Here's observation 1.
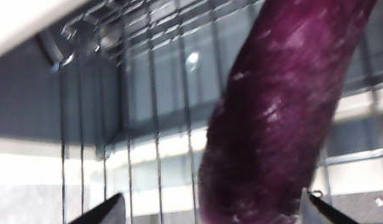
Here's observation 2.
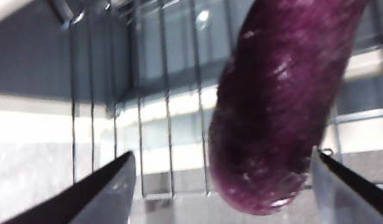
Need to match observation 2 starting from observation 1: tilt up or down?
Down

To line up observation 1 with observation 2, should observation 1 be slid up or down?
Up

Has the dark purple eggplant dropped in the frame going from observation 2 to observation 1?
Yes

